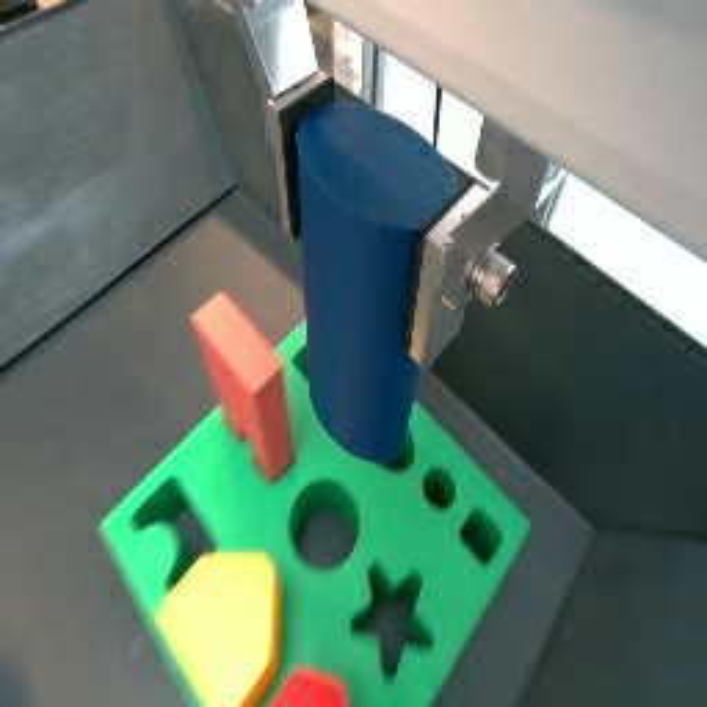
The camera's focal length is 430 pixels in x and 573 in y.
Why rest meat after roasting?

Resting lets the juices settle so the meat stays moist.

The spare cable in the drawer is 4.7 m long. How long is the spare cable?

The spare cable is 4.7 m long.

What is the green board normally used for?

Matching shapes to holes

The surface at (x=385, y=142) is how far from the camera?

approximately 0.140 m

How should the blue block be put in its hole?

Line it up, then lower gently

dist the surface at (x=385, y=142) to the peg near (x=360, y=307)?

approximately 0.042 m

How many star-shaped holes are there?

There is one star-shaped hole.

